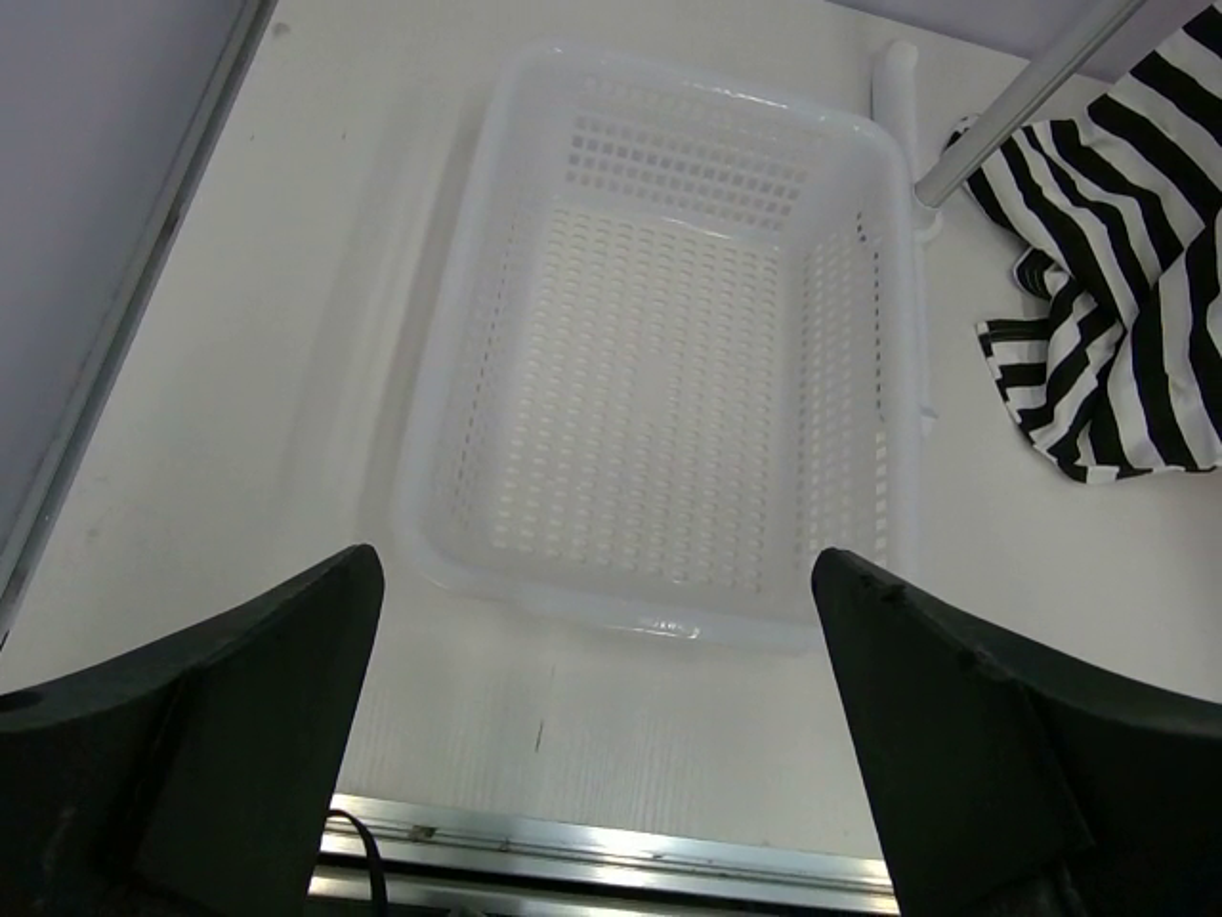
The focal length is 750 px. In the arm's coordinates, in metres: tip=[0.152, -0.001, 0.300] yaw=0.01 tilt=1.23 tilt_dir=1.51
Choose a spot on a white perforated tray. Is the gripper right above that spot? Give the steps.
White perforated tray: at (663, 409)
Going straight down, the gripper lands at: (511, 678)
Gap right in the image ≈ 0.090 m
Gap up in the image ≈ 0.172 m
Image right, in the arm's axes = (cos(yaw), sin(yaw)) = (cos(0.01), sin(0.01)) = (1.000, 0.010)
Image up, in the arm's axes = (-sin(yaw), cos(yaw)) = (-0.010, 1.000)
Move = gap right × image right + gap up × image up = 0.090 × (1.000, 0.010) + 0.172 × (-0.010, 1.000) = (0.088, 0.173) m
Goal = tip + move = (0.152, -0.001) + (0.088, 0.173) = (0.240, 0.172) m
Length of the move = √(0.088² + 0.173²) = 0.194 m
Lined up (within 0.02 m)? 0.194 ≥ 0.02, so no
